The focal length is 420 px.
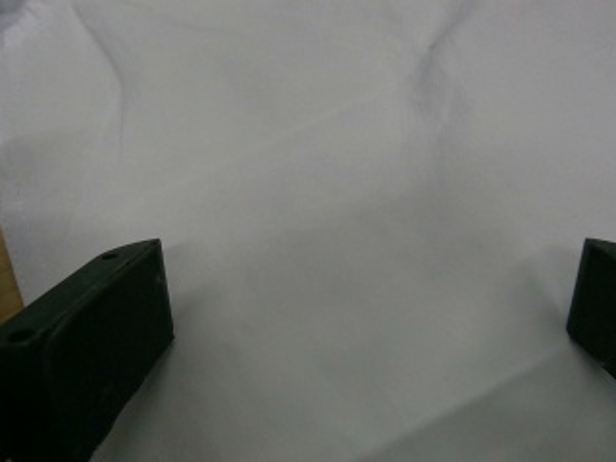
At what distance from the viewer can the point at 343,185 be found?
112mm

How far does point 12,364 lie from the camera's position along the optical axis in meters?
0.055

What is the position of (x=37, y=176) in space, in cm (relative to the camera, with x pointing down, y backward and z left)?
(-1.5, -11.7, 7.3)

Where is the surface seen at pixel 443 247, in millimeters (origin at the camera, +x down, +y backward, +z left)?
(4, -103, -34)

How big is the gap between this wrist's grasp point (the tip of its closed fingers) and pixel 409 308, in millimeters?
21

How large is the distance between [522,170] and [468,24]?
54 millimetres

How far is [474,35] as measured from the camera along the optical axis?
0.129 m

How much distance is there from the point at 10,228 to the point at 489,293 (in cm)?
12.1

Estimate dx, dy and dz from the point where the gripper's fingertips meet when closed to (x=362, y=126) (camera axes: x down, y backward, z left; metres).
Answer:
(-0.038, -0.007, -0.001)

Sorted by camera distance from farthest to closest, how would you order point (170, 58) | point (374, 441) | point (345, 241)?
point (170, 58), point (345, 241), point (374, 441)

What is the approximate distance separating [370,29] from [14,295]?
0.408ft

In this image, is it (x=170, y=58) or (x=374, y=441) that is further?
(x=170, y=58)

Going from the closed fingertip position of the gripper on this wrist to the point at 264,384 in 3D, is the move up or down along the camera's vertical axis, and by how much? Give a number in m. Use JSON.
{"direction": "down", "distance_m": 0.026}

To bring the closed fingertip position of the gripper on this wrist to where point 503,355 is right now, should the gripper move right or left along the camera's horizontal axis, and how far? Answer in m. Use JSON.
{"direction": "right", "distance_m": 0.029}

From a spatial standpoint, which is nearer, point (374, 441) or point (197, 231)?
point (374, 441)

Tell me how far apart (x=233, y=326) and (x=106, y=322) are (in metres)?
0.034

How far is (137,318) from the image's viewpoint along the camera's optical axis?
75mm

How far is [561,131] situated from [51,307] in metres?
0.128

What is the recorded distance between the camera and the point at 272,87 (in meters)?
0.126

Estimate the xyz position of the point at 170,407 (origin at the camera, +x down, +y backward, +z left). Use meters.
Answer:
(0.038, -0.091, 0.029)

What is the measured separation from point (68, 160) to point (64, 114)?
1.7cm

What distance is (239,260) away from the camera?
10.5cm

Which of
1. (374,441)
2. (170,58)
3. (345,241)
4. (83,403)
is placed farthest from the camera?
(170,58)

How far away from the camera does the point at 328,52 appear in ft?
0.427

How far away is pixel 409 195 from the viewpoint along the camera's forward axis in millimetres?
110

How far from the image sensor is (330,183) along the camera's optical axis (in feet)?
0.369

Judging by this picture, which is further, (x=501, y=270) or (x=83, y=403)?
(x=501, y=270)
